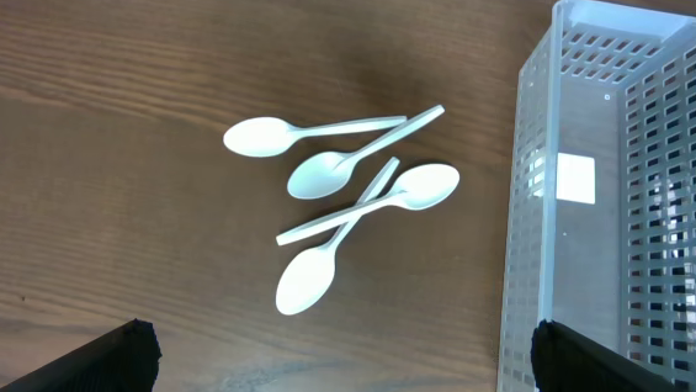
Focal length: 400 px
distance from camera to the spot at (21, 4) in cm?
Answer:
38.7
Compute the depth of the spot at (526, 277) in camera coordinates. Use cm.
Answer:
30.0
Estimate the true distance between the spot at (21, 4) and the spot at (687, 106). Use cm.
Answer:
60.8
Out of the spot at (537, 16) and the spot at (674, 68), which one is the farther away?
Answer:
spot at (537, 16)
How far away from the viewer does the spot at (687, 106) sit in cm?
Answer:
32.0
